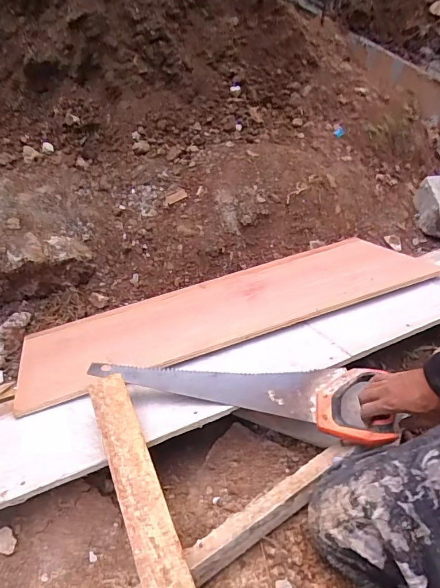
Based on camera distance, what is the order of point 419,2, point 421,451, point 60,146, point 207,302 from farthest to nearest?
point 419,2 > point 60,146 > point 207,302 > point 421,451

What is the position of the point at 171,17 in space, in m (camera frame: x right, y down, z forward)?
(-0.144, -0.808, 1.216)

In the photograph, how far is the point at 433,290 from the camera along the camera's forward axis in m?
0.902

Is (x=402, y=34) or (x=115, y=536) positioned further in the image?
(x=402, y=34)

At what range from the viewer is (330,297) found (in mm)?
859

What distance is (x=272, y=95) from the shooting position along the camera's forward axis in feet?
4.804

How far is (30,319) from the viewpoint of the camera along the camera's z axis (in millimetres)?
968

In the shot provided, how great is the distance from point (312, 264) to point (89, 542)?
0.765 m

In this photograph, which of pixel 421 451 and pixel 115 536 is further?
pixel 115 536

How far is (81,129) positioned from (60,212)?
0.321 m

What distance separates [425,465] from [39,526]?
54.2cm

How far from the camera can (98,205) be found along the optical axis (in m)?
1.081

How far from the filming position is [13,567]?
531 mm

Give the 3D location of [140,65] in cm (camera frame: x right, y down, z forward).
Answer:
(-24.0, -68.3, 123.1)

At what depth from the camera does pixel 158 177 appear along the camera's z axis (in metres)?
1.173

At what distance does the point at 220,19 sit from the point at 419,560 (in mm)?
1556

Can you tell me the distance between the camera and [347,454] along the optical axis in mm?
602

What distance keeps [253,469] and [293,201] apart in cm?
77.9

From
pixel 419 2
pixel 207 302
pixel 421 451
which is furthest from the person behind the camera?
pixel 419 2

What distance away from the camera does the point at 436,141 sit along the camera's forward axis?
1823 mm

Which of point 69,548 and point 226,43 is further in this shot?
point 226,43

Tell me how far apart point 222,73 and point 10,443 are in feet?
4.361

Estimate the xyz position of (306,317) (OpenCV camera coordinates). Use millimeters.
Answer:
(177, 51, 826)
